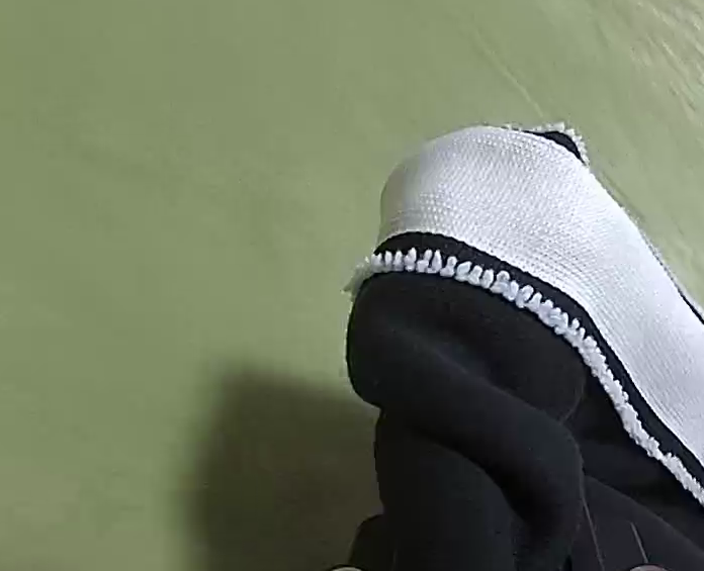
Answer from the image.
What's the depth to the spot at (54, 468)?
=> 15.5 cm.
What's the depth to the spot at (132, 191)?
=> 21.5 cm.
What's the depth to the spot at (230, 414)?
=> 18.9 cm.
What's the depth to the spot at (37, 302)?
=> 17.8 cm.
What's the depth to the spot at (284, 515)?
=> 17.9 cm.
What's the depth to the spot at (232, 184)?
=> 23.7 cm.
